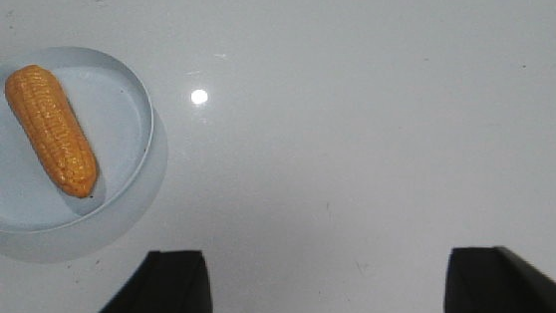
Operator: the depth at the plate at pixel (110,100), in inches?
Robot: 18.7
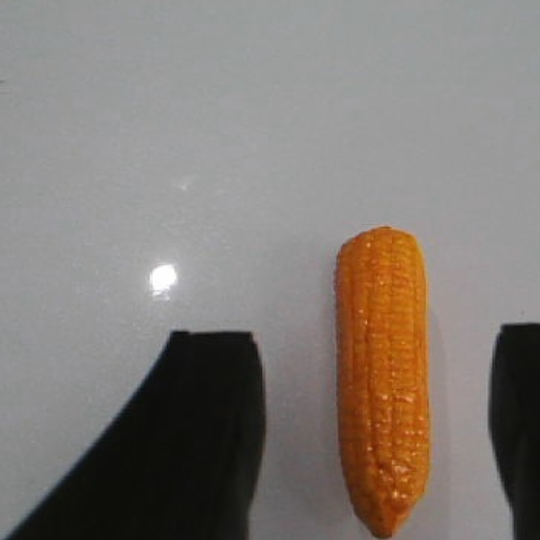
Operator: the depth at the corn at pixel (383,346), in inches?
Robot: 12.9
